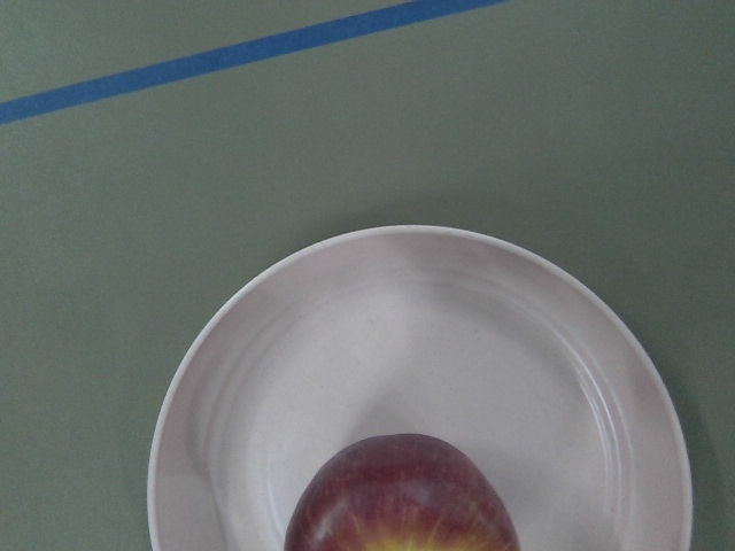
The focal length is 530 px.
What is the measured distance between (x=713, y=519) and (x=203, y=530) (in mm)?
206

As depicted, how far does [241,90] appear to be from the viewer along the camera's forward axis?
9.28 inches

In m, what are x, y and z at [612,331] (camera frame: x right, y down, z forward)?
(0.091, 0.020, 0.198)

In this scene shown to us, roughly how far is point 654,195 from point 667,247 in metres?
0.02

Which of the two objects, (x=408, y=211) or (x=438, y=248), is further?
(x=408, y=211)

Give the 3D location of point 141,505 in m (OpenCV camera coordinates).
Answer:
(-0.097, 0.098, 0.228)

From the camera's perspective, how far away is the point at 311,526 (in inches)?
6.24

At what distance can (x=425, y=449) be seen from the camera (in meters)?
0.17

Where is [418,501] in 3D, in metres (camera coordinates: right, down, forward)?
(0.015, 0.064, 0.153)

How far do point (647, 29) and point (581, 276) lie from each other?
4.34 inches

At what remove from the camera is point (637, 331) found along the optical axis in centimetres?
22.1

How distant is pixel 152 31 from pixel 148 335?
0.448 ft

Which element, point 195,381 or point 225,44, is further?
point 225,44

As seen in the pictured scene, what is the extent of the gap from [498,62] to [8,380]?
0.26m

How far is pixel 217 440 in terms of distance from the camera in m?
0.22

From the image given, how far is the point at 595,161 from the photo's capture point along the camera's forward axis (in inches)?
8.88

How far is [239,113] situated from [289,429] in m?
0.14

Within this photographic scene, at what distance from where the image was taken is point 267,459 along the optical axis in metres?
0.22

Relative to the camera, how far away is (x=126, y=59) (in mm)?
239

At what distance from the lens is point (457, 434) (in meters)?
0.22
